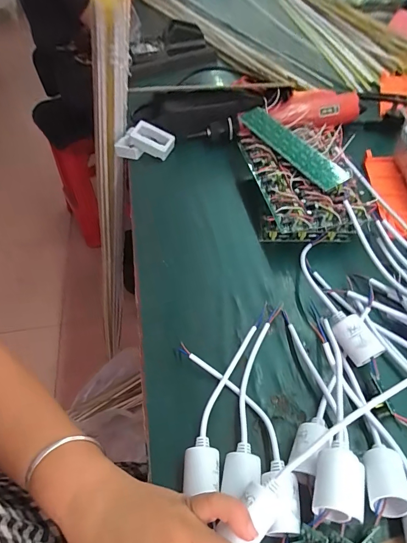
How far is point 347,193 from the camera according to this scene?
442 mm

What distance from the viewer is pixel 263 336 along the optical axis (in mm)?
355

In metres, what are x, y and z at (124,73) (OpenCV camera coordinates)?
(-0.117, -0.269, 0.600)

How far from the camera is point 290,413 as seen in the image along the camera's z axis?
296 mm

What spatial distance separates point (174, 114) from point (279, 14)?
2.254 ft

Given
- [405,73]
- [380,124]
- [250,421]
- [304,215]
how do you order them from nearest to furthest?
1. [250,421]
2. [304,215]
3. [380,124]
4. [405,73]

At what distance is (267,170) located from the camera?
490mm

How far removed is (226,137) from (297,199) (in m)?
0.225

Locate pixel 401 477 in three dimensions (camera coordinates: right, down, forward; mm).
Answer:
(148, 155, 233)

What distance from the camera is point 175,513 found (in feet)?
0.642

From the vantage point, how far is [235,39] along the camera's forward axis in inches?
36.31

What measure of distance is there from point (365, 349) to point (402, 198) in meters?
0.271

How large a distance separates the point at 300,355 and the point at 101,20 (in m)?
0.506

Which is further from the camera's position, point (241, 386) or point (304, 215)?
point (304, 215)

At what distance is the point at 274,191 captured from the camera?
456mm

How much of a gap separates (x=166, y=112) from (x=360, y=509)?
58.7 cm

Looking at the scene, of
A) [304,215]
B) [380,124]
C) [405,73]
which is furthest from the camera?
[405,73]

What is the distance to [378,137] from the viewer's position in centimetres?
63.2

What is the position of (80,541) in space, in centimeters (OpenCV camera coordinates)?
(-7.8, 17.1, 18.3)

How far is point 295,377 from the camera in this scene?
0.322 meters

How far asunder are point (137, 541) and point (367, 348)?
0.804 feet

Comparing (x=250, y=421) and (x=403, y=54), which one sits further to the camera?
(x=403, y=54)
